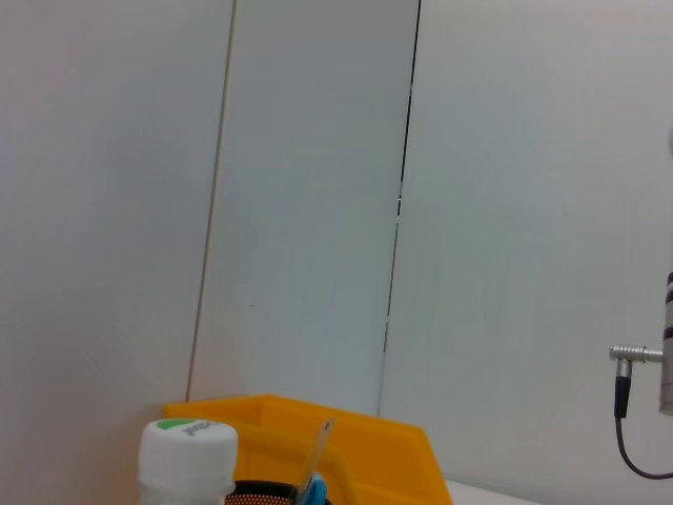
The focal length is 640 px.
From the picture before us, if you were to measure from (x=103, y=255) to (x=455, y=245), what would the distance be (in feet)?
1.773

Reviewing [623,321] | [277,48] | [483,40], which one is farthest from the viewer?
[483,40]

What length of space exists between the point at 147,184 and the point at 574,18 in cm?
63.6

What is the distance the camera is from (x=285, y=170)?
0.711 meters

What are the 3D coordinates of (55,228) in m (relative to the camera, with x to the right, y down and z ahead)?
(-0.201, -0.019, 0.473)

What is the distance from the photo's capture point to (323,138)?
77.4 centimetres

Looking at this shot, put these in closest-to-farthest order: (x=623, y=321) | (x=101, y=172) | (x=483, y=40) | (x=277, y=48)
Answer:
1. (x=101, y=172)
2. (x=277, y=48)
3. (x=623, y=321)
4. (x=483, y=40)

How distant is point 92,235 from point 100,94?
0.358 feet

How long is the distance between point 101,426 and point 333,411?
8.28 inches

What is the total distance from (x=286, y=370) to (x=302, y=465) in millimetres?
259

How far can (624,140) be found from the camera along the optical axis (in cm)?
82.7

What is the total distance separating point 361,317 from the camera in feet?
2.892

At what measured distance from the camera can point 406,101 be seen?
0.961 m

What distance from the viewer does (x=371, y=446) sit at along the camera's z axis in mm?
587

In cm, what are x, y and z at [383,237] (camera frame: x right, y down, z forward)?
(7.8, -2.6, 92.4)

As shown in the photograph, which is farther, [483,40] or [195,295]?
[483,40]

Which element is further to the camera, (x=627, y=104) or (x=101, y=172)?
(x=627, y=104)

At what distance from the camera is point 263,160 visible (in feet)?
2.220

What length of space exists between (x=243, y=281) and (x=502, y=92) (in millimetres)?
485

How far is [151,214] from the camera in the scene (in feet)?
1.807

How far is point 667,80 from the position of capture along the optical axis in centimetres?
81.2

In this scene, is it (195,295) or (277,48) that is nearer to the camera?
(195,295)

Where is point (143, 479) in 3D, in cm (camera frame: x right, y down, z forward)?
(-6.0, 7.3, 21.0)
